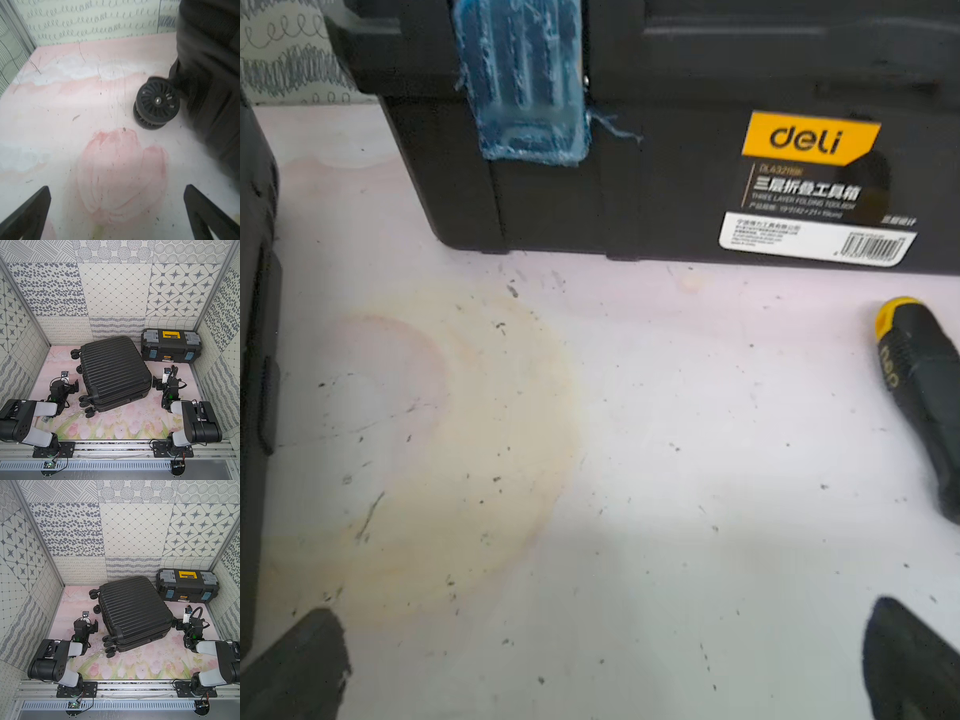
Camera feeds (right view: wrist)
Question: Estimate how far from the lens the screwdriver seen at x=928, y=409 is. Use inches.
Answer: About 7.9 inches.

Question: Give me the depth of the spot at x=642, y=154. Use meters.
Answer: About 0.220 meters.

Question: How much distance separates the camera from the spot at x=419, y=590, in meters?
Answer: About 0.186 meters.

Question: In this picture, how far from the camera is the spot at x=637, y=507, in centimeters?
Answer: About 20.0 centimeters.

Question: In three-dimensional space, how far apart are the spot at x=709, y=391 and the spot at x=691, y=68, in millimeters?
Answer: About 119 millimeters.

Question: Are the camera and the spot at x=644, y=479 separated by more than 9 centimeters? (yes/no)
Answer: Yes.

